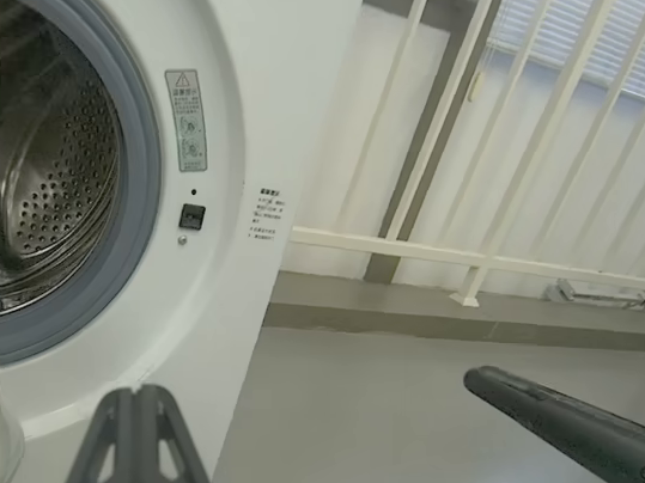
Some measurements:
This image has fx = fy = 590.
Looking at this photo, what's the depth of the point at (384,440)?
The camera is 1.086 m from the point at (384,440).

Is the point at (259,436) or is the point at (456,140) the farther one from the camera?
Probably the point at (456,140).

Say the depth of the white railing at (585,124).
I'd estimate 1.629 m.

